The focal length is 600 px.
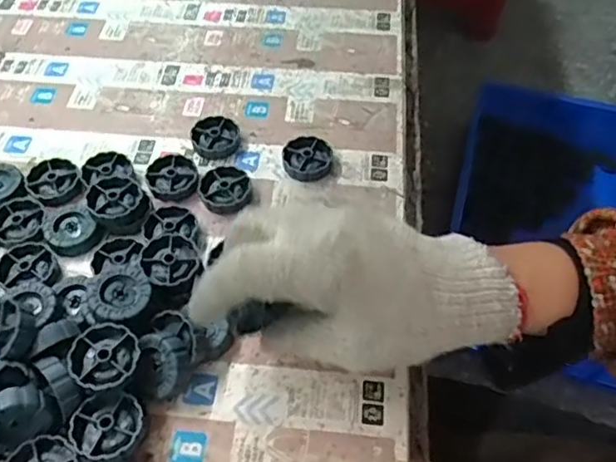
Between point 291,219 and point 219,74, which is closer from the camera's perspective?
point 291,219

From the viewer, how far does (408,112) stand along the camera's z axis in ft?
1.72

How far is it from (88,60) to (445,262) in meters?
0.40

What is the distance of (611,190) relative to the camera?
4.051 ft

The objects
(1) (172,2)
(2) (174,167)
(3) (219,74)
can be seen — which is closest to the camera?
(2) (174,167)

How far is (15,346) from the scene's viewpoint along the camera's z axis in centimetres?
33.4

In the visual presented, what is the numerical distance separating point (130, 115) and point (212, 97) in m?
0.07

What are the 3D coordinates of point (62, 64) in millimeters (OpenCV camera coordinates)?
(-225, -153, 544)

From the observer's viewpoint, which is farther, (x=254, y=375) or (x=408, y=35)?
(x=408, y=35)

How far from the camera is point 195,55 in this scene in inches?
21.74

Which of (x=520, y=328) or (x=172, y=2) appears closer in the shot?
(x=520, y=328)

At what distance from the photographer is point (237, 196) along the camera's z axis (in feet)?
1.46

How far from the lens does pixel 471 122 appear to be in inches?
47.91

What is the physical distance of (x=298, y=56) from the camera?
1.804ft

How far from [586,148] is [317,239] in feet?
3.51

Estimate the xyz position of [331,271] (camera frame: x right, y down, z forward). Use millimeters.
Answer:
(12, 20, 301)

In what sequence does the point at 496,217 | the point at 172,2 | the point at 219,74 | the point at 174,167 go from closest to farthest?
the point at 174,167
the point at 219,74
the point at 172,2
the point at 496,217

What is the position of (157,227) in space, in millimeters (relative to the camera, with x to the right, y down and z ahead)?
(-109, -3, 430)

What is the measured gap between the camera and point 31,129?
1.631 feet

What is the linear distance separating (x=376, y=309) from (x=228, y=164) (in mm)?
218

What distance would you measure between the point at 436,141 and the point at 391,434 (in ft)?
3.28

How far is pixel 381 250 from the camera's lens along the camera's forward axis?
0.31 meters

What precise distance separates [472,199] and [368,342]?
88.6cm
